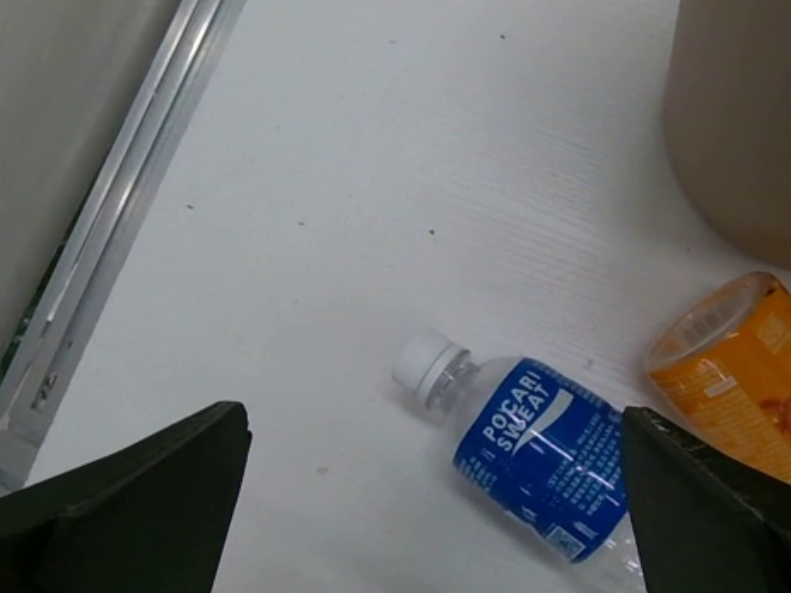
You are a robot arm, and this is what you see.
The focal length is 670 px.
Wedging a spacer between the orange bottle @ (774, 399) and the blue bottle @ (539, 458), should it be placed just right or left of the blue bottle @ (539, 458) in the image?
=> Right.
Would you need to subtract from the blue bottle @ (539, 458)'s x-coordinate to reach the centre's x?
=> Yes.
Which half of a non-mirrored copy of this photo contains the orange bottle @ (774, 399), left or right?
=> Right.
